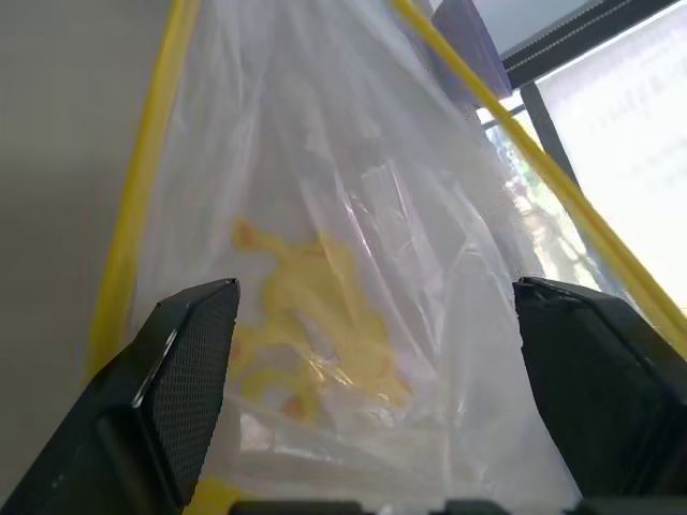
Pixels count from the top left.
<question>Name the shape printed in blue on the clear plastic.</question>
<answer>It's yellow, not blue: a cartoon-like figure.</answer>
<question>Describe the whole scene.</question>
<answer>A see-through plastic bag with yellow edging fills the middle of the view, with a blurry yellow figure on it. Black gripper fingers reach in from the lower left and right. Behind it are a plain grey surface on the left and bright windows with dark frames on the right.</answer>
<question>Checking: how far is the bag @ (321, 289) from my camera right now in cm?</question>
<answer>Approximately 16.2 cm.</answer>
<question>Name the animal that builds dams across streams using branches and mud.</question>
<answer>The beaver.</answer>
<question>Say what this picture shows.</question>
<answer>A clear plastic bag with yellow edges and a yellow cartoon-like figure on it is seen between two black gripper fingers.</answer>
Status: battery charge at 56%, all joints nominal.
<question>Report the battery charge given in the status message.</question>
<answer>The battery charge is 56%.</answer>
